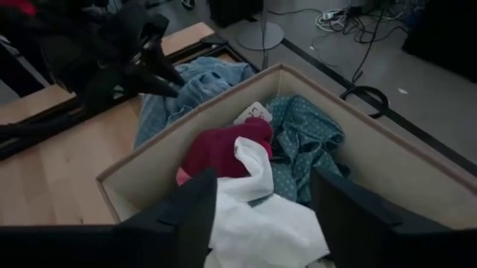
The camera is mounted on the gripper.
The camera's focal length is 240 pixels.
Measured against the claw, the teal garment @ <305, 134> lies right.
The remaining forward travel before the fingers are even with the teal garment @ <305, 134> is 220 mm.
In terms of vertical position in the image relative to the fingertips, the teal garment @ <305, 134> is further up.
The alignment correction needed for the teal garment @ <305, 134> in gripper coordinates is 80 mm right and 62 mm down.
